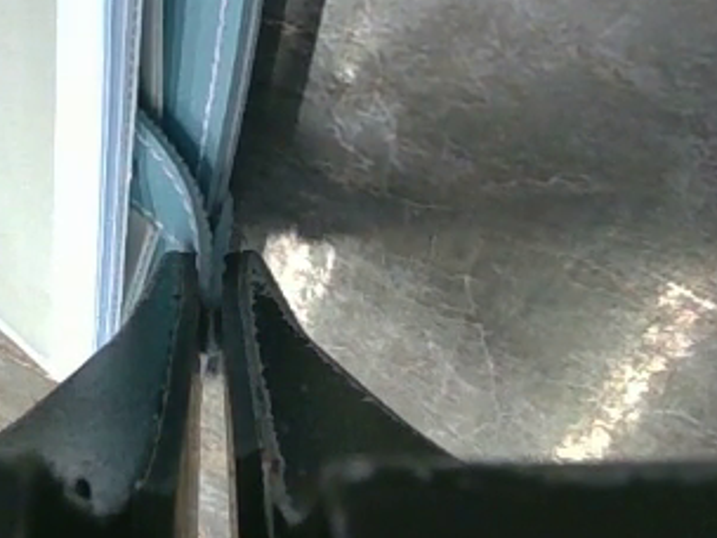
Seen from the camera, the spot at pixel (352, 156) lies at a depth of fourteen centimetres.
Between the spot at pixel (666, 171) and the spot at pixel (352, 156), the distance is four centimetres.
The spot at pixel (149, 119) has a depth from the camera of thirteen centimetres.
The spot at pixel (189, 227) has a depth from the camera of fourteen centimetres.
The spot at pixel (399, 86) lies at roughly thirteen centimetres from the camera.
